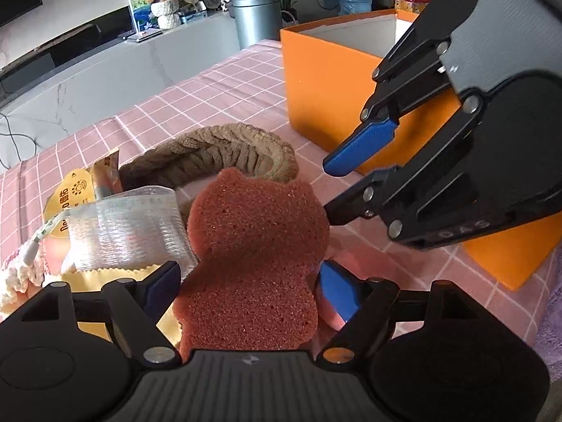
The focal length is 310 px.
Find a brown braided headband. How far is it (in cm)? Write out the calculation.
Location: (199, 153)
Edge pixels: (206, 127), (209, 176)
Span in pixels = √((209 − 206)² + (176 − 127)²) = 49 px
Actual span ≈ 4.6 cm
Distance = focal length × actual span ÷ span in pixels = 310 × 4.6 ÷ 49 = 29.1 cm
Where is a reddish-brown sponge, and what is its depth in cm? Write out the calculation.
Location: (259, 237)
Edge pixels: (199, 262), (314, 277)
Span in pixels = √((314 − 199)² + (277 − 262)²) = 116 px
Actual span ≈ 5.2 cm
Distance = focal length × actual span ÷ span in pixels = 310 × 5.2 ÷ 116 = 13.9 cm
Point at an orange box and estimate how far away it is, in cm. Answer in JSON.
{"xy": [331, 57], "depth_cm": 21.9}
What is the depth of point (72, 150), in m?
0.39
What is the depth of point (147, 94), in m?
1.38
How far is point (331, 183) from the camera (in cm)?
26.1
